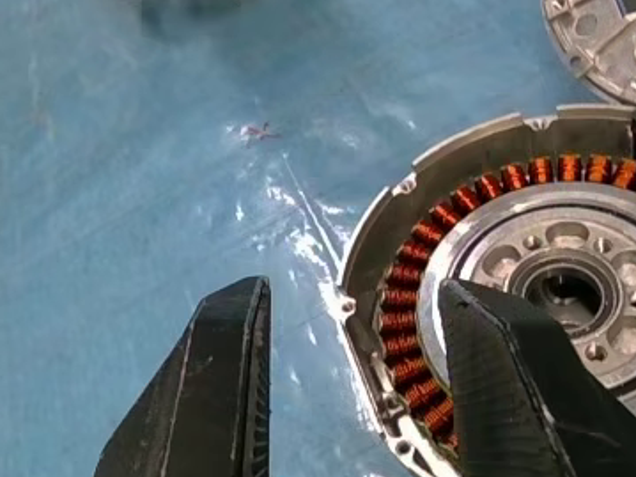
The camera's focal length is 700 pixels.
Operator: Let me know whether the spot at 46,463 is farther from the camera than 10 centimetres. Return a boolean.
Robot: true
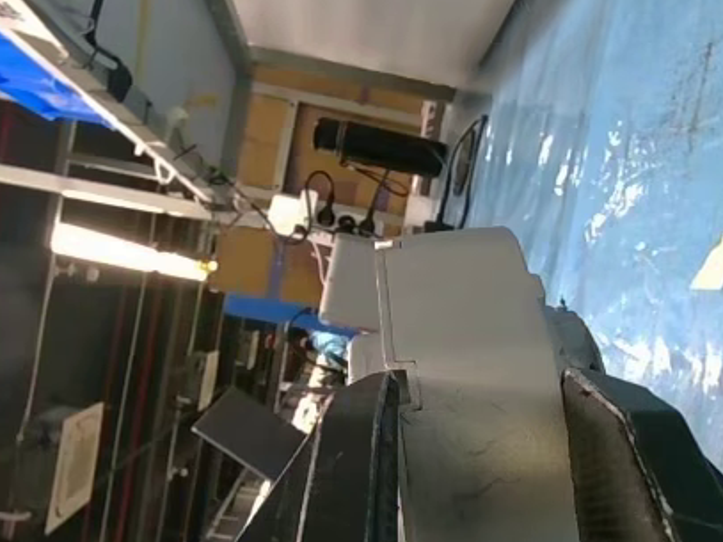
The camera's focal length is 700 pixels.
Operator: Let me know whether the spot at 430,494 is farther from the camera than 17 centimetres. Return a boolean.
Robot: false
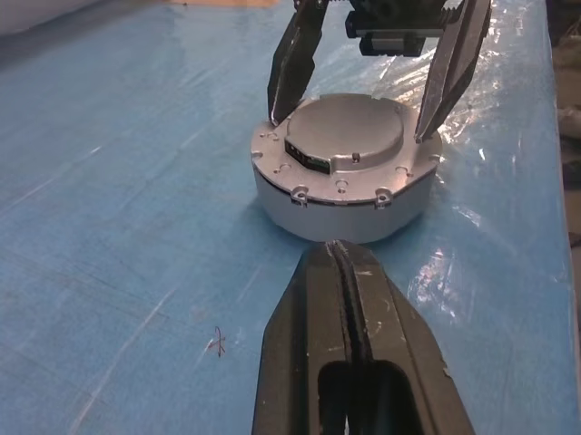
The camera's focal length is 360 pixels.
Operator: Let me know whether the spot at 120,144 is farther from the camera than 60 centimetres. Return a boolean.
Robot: false
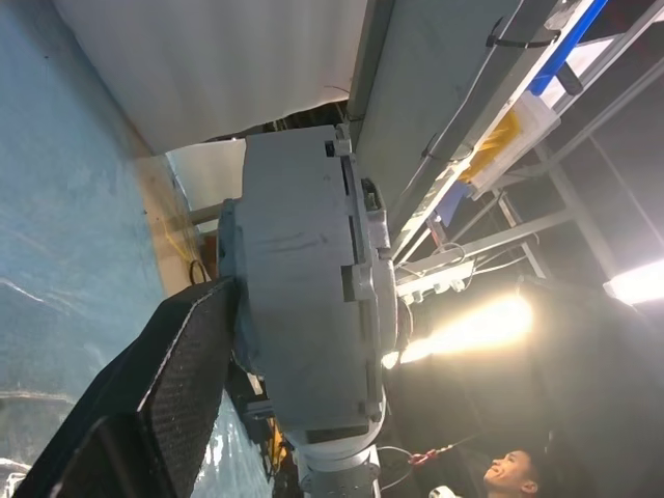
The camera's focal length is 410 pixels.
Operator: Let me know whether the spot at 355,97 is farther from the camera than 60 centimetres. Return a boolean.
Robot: true
